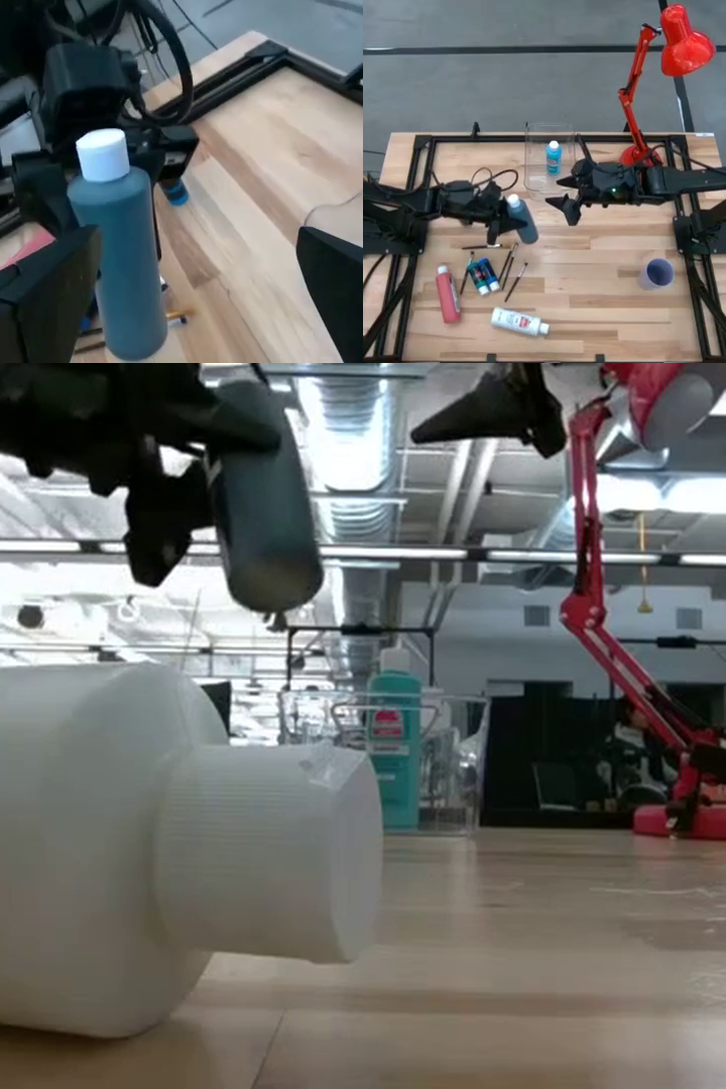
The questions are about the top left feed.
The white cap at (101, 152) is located 85mm from the end effector's fingertips.
